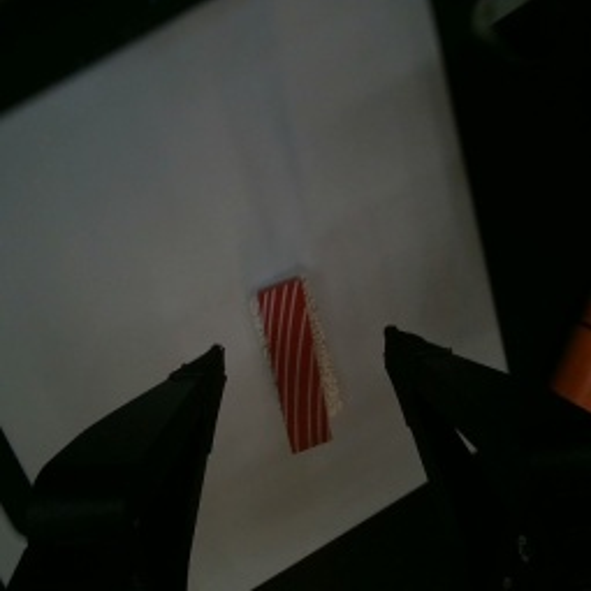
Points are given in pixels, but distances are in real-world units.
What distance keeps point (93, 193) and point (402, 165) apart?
198mm

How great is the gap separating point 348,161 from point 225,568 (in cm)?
25.0

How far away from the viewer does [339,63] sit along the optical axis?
0.222 metres

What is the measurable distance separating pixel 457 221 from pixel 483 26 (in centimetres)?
9.0

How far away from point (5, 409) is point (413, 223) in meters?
0.296

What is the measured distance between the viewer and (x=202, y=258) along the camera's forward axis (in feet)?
0.791

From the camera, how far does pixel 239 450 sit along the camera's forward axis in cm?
26.9

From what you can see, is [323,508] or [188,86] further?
[323,508]

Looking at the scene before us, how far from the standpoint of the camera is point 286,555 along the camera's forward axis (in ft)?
0.942

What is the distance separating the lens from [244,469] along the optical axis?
0.272m

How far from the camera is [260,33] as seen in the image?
0.216 meters

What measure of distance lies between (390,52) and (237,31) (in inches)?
3.67

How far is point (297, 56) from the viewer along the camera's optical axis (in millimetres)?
220

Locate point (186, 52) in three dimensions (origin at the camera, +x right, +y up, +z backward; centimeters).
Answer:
(-6.5, 10.9, -21.6)

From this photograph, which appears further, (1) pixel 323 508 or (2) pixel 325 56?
(1) pixel 323 508

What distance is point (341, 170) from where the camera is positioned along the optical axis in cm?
23.5

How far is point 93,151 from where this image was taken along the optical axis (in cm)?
22.4

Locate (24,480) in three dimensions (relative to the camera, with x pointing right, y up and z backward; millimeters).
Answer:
(-197, -101, -262)

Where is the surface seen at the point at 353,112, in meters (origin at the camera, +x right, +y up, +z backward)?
(0.036, 0.086, -0.228)

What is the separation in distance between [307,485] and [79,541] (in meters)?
0.228
